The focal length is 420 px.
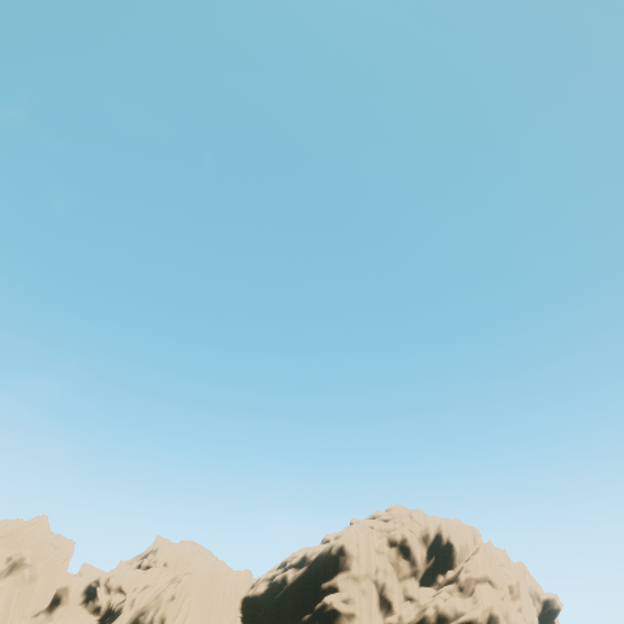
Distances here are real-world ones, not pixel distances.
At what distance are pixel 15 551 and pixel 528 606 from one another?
6147 cm

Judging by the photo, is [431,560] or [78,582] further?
[78,582]

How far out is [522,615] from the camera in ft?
146

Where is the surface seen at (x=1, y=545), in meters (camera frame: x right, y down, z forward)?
(-41.08, 31.87, 53.20)

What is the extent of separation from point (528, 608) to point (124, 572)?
50.7 m

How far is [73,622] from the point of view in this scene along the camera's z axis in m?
44.9

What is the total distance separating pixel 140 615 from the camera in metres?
40.7

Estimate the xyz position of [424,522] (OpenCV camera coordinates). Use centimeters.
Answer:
(1414, 2708, 4923)

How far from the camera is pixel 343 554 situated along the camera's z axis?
44884mm

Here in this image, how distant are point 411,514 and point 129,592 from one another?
119 ft

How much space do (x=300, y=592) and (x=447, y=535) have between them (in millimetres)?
18964

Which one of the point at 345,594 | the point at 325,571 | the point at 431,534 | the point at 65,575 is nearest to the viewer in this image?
the point at 345,594

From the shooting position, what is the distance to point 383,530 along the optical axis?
159 feet

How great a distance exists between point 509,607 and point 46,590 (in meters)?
56.0

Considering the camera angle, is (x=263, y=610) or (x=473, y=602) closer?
(x=473, y=602)

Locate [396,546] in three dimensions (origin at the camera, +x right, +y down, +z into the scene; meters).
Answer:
(10.11, 28.73, 46.93)

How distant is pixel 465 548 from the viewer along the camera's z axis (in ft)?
161

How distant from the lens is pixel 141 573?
171 feet

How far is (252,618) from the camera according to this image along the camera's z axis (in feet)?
150

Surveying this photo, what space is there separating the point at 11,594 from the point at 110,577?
10461mm

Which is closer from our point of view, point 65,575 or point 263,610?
point 263,610

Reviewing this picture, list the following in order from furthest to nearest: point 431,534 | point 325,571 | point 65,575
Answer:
point 65,575
point 431,534
point 325,571

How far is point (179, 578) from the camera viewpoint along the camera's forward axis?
1769 inches
